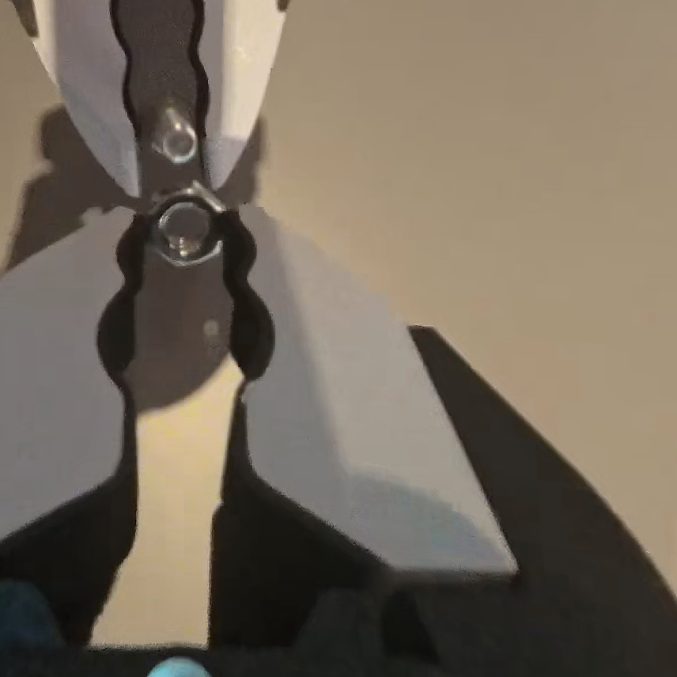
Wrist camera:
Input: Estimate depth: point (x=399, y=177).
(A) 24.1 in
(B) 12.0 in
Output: B
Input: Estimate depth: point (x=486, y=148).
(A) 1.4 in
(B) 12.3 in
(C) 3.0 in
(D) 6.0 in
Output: B
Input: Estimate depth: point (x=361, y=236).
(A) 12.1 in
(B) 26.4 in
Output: A
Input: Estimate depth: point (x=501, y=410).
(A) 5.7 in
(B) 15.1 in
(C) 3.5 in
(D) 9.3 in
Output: C
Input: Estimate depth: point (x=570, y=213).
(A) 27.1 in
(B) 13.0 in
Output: B
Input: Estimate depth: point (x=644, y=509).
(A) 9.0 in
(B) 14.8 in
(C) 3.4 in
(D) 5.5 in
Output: B
